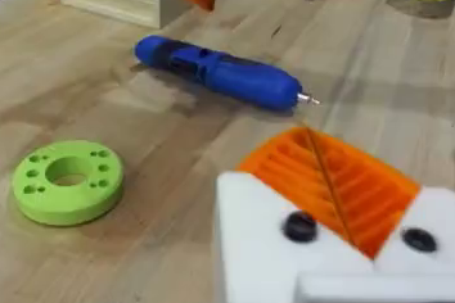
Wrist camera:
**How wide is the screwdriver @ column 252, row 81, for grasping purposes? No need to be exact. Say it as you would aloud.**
forty-three millimetres

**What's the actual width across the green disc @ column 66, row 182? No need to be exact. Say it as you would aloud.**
eighty-six millimetres

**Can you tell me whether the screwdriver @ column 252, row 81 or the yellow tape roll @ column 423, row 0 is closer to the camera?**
the screwdriver

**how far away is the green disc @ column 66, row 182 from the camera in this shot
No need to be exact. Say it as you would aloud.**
three hundred ninety-nine millimetres

